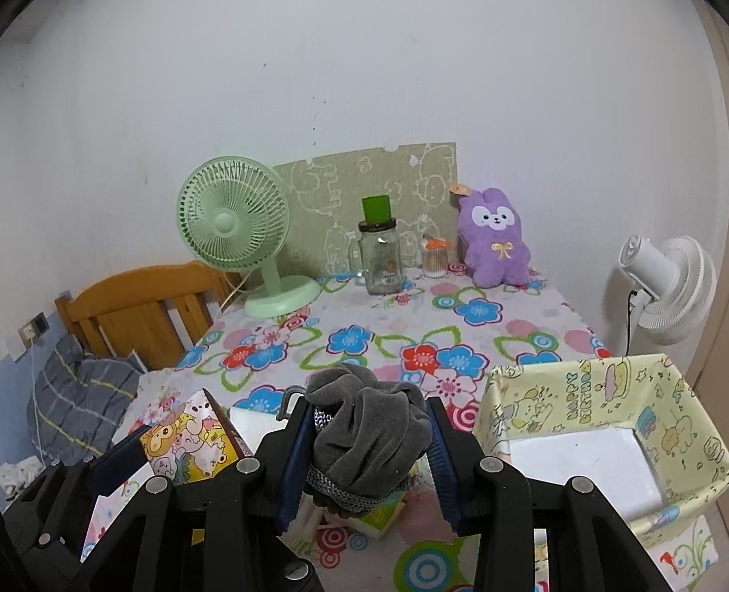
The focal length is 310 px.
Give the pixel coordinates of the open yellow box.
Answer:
(676, 410)

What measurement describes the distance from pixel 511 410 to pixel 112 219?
1.084 meters

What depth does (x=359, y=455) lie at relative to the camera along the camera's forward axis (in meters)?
0.091

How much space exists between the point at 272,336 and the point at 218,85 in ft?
2.010

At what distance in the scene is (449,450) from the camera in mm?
81

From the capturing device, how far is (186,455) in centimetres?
11.4

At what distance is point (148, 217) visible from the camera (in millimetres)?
714

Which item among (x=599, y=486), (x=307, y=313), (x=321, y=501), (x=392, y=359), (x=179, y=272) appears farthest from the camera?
(x=179, y=272)

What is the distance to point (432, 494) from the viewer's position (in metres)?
0.231

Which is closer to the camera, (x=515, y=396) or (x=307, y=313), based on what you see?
(x=515, y=396)

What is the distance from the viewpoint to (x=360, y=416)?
0.096m

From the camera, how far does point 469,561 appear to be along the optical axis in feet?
0.540

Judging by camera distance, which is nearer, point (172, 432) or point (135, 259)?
point (172, 432)

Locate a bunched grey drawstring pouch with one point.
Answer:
[369, 436]

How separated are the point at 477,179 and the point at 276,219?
0.438 metres

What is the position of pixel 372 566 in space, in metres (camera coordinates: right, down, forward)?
(0.006, 0.209, 0.176)

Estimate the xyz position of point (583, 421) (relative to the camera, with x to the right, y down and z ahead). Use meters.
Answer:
(0.208, 0.113, 0.225)

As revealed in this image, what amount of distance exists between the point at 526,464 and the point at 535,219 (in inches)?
23.70

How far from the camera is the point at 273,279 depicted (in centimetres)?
63.9
